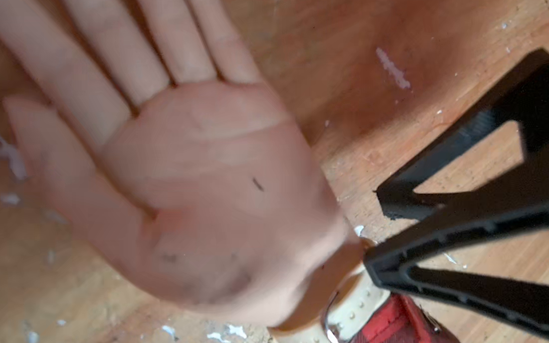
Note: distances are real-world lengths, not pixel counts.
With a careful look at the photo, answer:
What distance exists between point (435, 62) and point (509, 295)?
14.1 cm

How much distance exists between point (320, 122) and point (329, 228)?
0.060 meters

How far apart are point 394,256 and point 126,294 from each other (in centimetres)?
12.1

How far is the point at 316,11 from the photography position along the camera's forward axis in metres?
0.178

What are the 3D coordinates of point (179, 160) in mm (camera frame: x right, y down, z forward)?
(-33, -3, 136)

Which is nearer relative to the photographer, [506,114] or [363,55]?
[506,114]

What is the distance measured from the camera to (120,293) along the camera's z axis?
16.2cm

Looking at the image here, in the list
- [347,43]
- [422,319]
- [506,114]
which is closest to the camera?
[506,114]

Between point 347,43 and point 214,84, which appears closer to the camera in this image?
point 214,84

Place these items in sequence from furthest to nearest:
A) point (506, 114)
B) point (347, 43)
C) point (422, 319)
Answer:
point (347, 43) > point (422, 319) > point (506, 114)

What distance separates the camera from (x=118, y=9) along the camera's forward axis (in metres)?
0.144

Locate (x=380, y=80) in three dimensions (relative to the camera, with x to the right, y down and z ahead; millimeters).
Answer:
(60, -48, 186)

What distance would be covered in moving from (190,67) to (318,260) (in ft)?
0.284

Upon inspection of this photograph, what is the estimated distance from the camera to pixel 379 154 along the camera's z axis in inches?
7.40

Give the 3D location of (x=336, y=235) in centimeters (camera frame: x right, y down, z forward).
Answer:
(2.7, 2.6, 14.2)

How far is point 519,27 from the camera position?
8.19 inches

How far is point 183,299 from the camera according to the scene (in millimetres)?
123

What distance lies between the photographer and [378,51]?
0.186 m

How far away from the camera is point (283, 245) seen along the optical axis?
0.134 metres

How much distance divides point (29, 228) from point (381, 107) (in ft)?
0.552

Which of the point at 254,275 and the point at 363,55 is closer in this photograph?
the point at 254,275

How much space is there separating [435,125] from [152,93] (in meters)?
0.153

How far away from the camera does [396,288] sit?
113 mm
